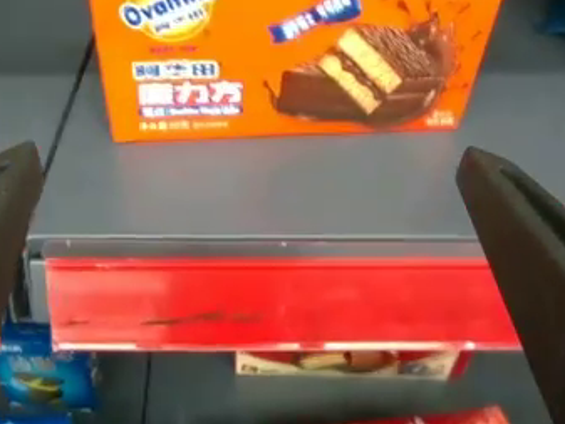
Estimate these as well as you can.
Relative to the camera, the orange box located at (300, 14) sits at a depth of 23.5 cm.
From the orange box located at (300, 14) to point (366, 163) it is 7.7 cm.
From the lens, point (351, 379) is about 64.8 cm away.
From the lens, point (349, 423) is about 61.2 cm away.
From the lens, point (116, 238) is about 22.3 cm away.
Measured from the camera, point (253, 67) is 25.0 cm away.
